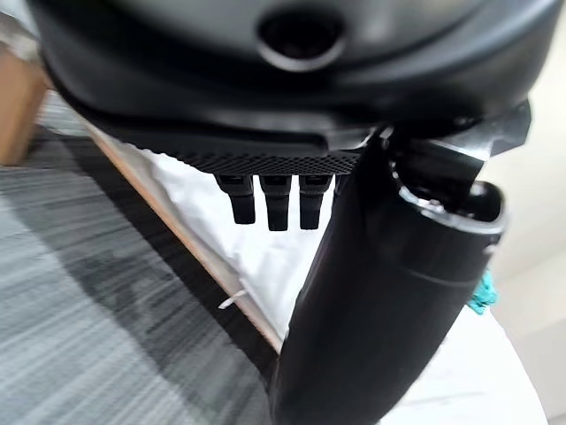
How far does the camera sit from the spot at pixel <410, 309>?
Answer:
About 6.3 centimetres.
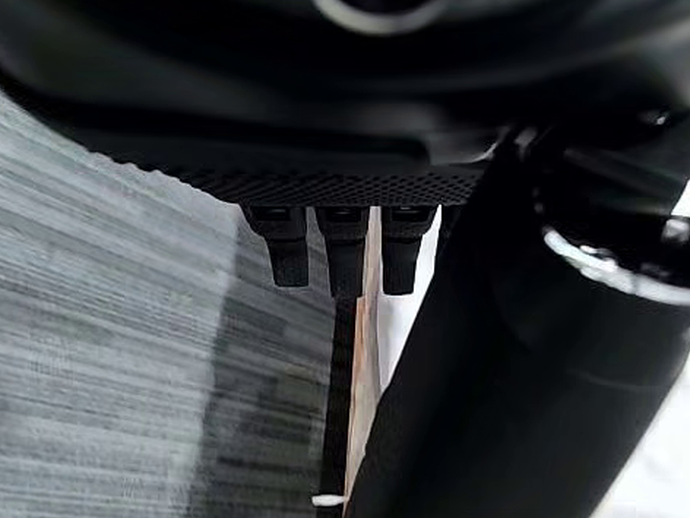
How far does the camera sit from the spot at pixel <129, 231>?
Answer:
About 68.8 centimetres.
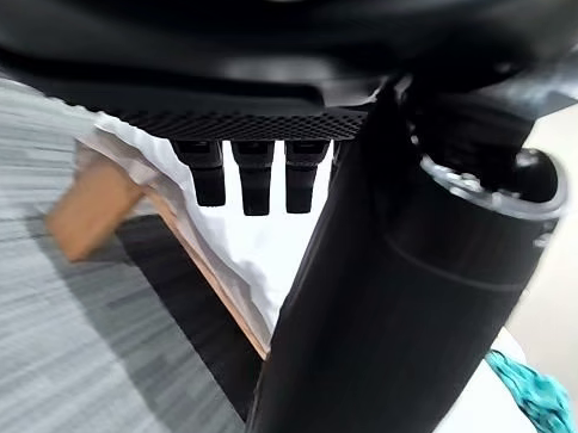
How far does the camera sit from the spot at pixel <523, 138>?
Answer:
About 6.1 centimetres.
